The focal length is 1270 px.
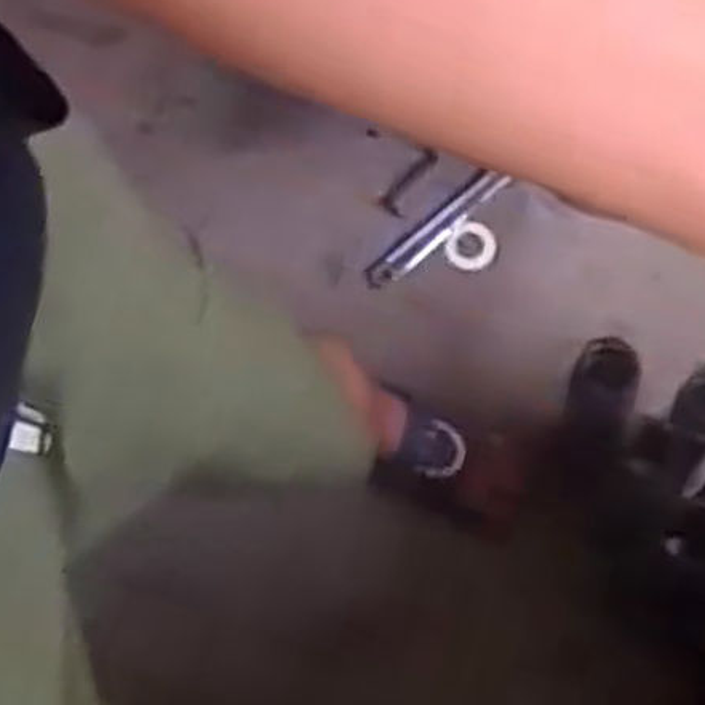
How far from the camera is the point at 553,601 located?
1.419m

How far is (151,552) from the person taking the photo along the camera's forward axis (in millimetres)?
1466

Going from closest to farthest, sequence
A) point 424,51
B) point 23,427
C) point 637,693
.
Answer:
point 424,51
point 23,427
point 637,693

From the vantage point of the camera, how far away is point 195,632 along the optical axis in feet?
4.796

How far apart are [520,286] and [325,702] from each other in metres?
0.530

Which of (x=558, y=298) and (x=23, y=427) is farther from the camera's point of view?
(x=558, y=298)

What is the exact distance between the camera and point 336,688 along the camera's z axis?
4.710 feet

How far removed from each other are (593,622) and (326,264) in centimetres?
53.1

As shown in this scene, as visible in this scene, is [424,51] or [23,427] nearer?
[424,51]

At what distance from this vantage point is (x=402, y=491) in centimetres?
152.6

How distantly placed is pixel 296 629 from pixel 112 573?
21.3 cm

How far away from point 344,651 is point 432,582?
121 mm

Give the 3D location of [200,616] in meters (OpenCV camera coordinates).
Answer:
(-0.166, 0.290, 1.464)

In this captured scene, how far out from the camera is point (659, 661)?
1350 millimetres

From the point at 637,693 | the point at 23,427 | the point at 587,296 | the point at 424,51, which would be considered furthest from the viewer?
the point at 587,296

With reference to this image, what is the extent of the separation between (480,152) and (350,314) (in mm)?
1324

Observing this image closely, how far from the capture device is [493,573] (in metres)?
1.451

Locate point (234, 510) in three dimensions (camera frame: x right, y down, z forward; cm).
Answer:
(-13.2, 17.7, 147.9)

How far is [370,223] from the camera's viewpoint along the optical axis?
5.194 feet

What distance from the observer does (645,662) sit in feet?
4.454

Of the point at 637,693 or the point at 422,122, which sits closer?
the point at 422,122

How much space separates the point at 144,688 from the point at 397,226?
1.981 feet

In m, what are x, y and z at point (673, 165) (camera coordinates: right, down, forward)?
(0.060, -0.035, 0.233)
